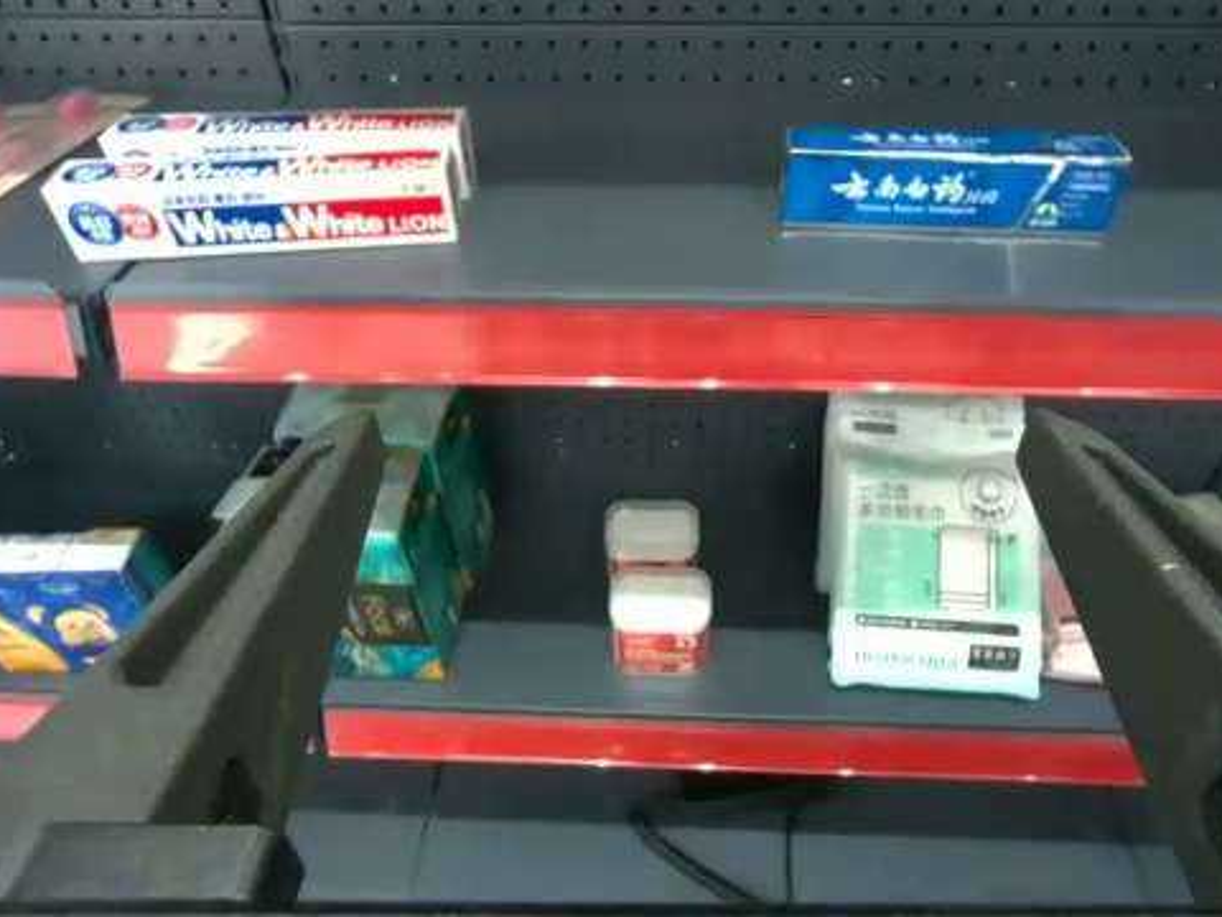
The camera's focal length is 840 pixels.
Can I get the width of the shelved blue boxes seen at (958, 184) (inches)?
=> Roughly 2.1 inches
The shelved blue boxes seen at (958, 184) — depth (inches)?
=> Roughly 17.8 inches
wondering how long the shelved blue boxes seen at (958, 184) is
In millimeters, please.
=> Roughly 180 millimeters
